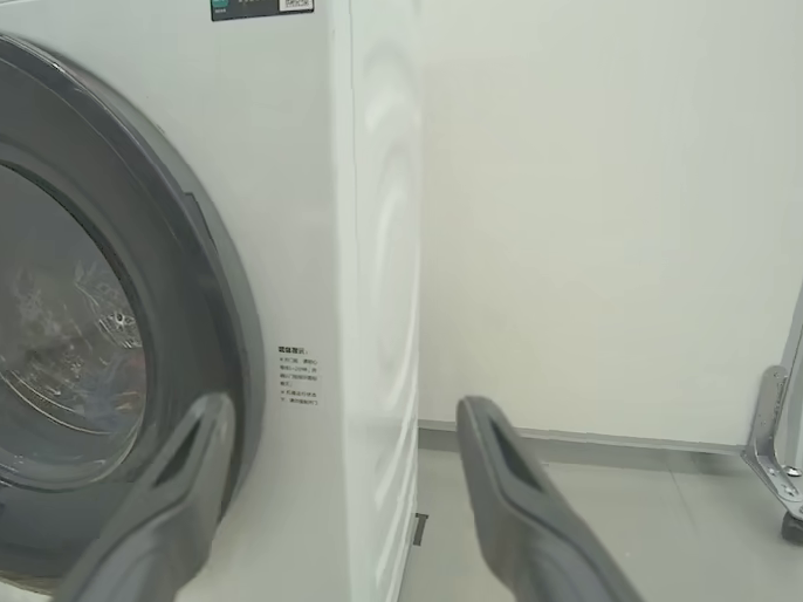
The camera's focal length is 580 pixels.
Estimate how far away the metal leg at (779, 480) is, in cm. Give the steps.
Real span: about 22.8 cm
Opposite edges: (759, 393), (795, 543)
Apparent span = sqrt((795 - 759)^2 + (543 - 393)^2) = 154 px
Depth = focal length * real span / apparent span = 580 * 22.8 / 154 = 85.9 cm
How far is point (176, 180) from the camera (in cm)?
33.9
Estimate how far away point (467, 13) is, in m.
0.788
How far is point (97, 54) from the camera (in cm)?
34.2
